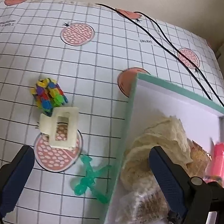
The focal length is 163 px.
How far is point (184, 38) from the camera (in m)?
0.35
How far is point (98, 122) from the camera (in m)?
0.23
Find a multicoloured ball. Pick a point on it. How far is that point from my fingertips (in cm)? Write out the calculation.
Where the fingertips would meet: pixel (90, 146), depth ~ 13.1 cm
Multicoloured ball: pixel (49, 95), depth ~ 20.9 cm
Ahead = object depth - fingertip depth = 20.9 - 13.1 = 7.8 cm
Right of the fingertips ~ -5.4 cm
Down from the fingertips ~ -4.6 cm
Total distance = sqrt(ahead**2 + right**2 + down**2) = sqrt(7.8**2 + (-5.4)**2 + (-4.6)**2) = 10.5 cm
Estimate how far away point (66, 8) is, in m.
0.33
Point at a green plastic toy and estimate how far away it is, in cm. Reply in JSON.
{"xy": [90, 176], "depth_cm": 19.7}
